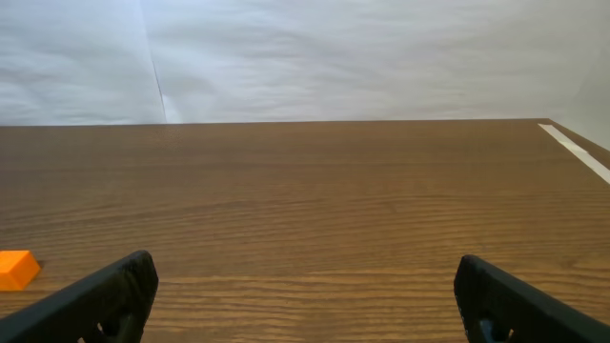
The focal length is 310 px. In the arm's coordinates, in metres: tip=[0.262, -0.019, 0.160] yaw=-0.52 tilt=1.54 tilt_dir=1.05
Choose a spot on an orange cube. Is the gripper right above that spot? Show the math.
Orange cube: at (20, 268)
Going straight down, the gripper lands: below the picture
Error right in the picture ≈ -0.271 m
Error up in the picture ≈ 0.134 m
Picture right, in the arm's axes = (cos(yaw), sin(yaw)) = (cos(-0.52), sin(-0.52)) = (0.868, -0.497)
Picture up, in the arm's axes = (-sin(yaw), cos(yaw)) = (0.497, 0.868)
Move = error right × picture right + error up × picture up = -0.271 × (0.868, -0.497) + 0.134 × (0.497, 0.868) = (-0.169, 0.251) m
New position = tip + move = (0.262, -0.019) + (-0.169, 0.251) = (0.093, 0.232) m
Length of the move = √((-0.169)² + 0.251²) = 0.303 m
Lined up (within 0.02 m)? 0.303 ≥ 0.02, so no
